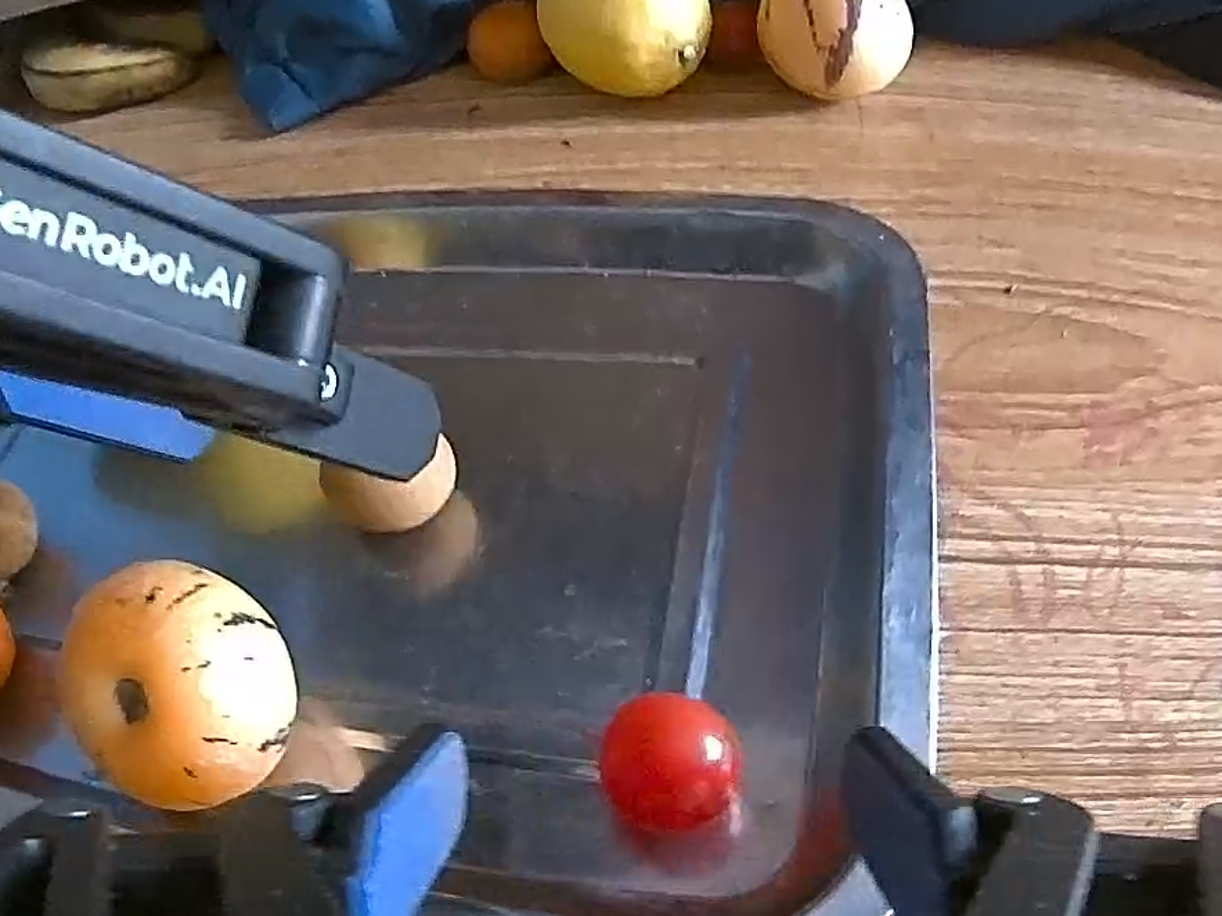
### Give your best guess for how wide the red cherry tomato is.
About 24 mm, judging by the image.

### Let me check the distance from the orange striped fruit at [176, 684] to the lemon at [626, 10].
About 247 mm apart.

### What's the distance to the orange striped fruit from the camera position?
That's 168 mm.

